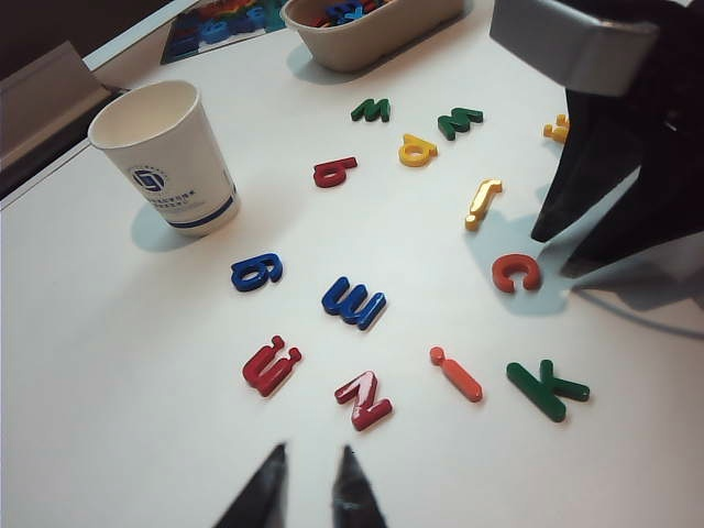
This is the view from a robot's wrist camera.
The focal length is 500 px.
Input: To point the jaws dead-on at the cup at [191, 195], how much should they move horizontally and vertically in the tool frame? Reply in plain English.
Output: To line the gripper up with the cup at [191, 195] in its own frame, it should move 4.1 inches left and 1.5 inches down.
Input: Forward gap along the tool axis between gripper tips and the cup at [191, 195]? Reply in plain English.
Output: Along the gripper's pointing direction, the cup lies ahead of the fingertips by 9.5 inches.
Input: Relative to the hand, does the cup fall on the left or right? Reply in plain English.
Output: To bring the tool in line with the cup, nudge it left.
